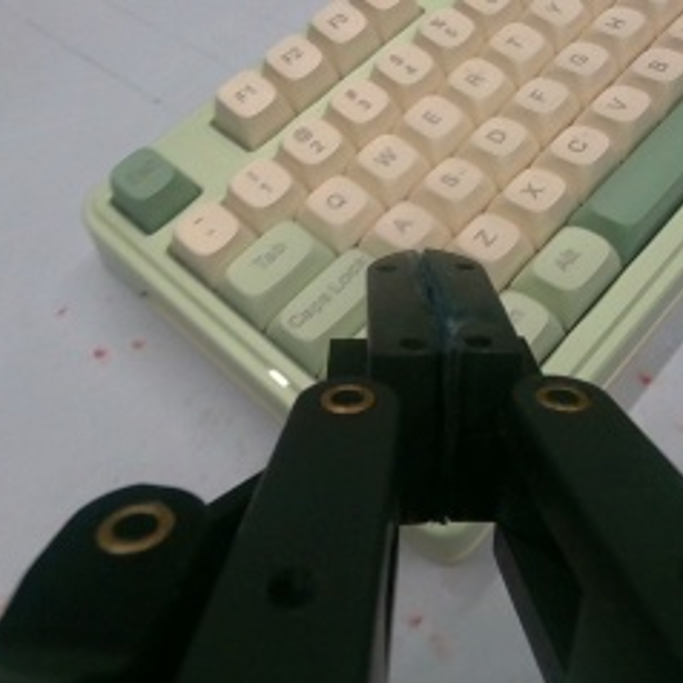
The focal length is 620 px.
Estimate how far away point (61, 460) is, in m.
0.170
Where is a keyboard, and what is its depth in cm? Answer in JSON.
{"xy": [555, 136], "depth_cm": 17.0}
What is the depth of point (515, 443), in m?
0.077
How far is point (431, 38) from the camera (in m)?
0.182
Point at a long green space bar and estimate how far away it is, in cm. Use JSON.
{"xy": [627, 210], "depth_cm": 15.0}
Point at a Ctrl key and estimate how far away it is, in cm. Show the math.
Position in the image: (153, 187)
Opposite edges: (124, 213), (171, 167)
Size in the image = √((171 − 124)² + (213 − 167)²) = 66 px
True size ≈ 1.8 cm
Distance from the camera = focal length × true size / size in the image = 620 × 1.8 / 66 = 16.9 cm
